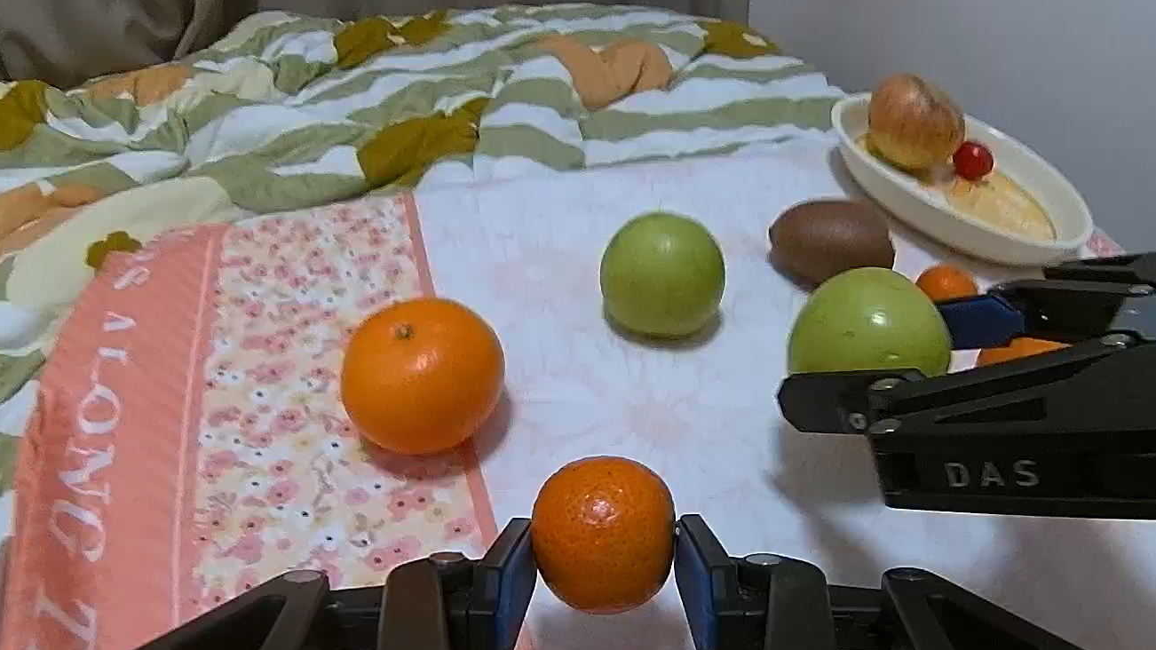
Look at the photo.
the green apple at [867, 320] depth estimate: 19.2 centimetres.
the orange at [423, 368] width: 5.6 centimetres.
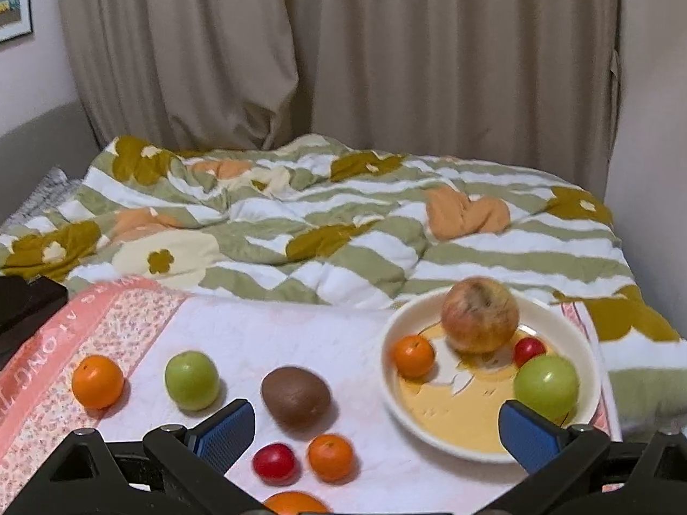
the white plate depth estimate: 39.3 centimetres.
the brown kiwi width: 5.0 centimetres.
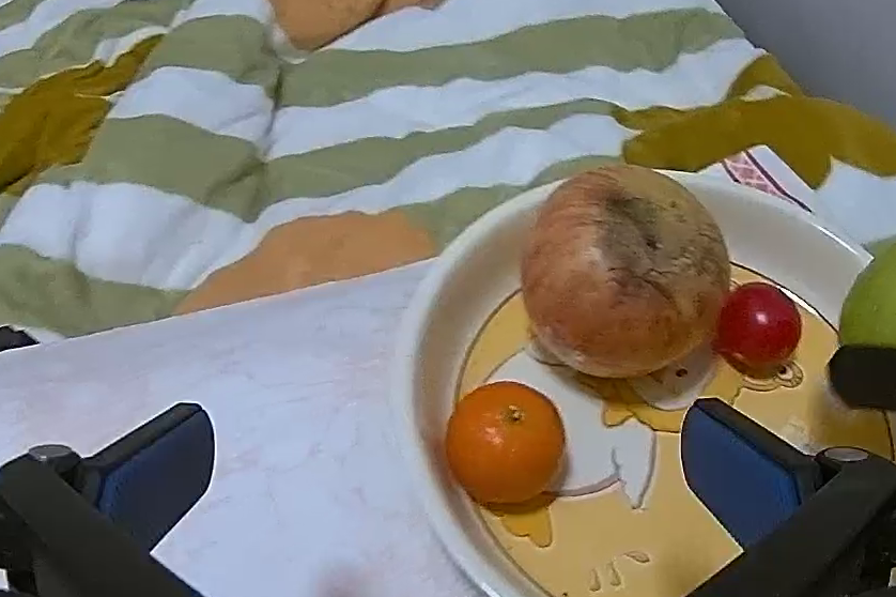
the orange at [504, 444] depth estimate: 22.9 centimetres.
